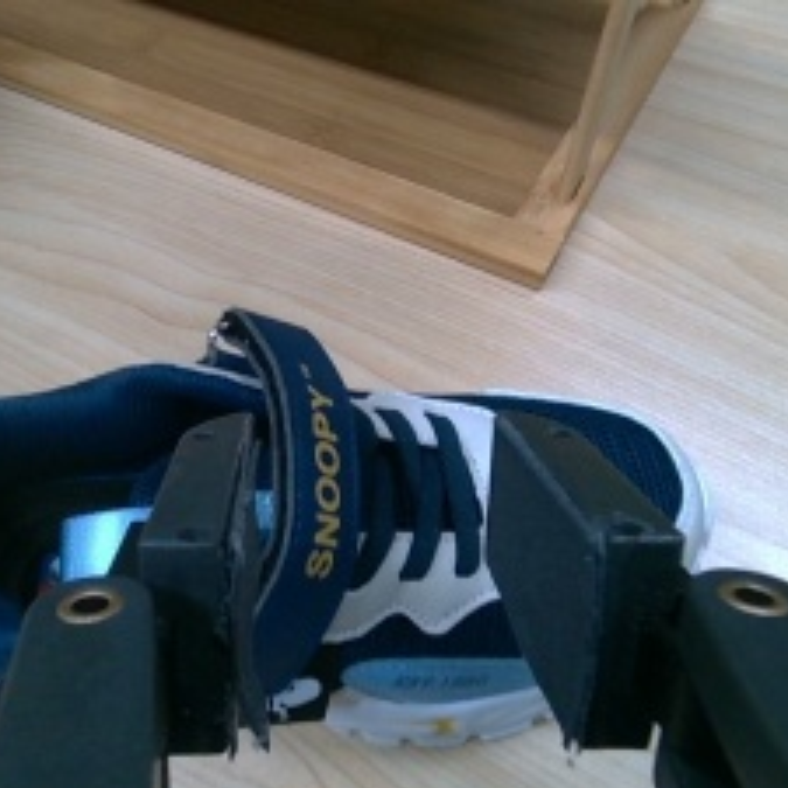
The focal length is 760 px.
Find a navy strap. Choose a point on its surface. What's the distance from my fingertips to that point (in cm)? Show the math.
Where the fingertips would meet: pixel (370, 464), depth ≈ 11.2 cm
Navy strap: pixel (313, 432), depth ≈ 15.7 cm
Ahead = object depth − fingertip depth = 15.7 − 11.2 = 4.5 cm
Right of the fingertips ≈ -0.8 cm
Down from the fingertips ≈ -0.4 cm
Total distance = √(ahead² + right² + down²) = √(4.5² + (-0.8)² + (-0.4)²) = 4.6 cm
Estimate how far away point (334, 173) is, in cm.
31.0
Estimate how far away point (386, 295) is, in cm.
28.9
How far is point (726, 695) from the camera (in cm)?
6.0
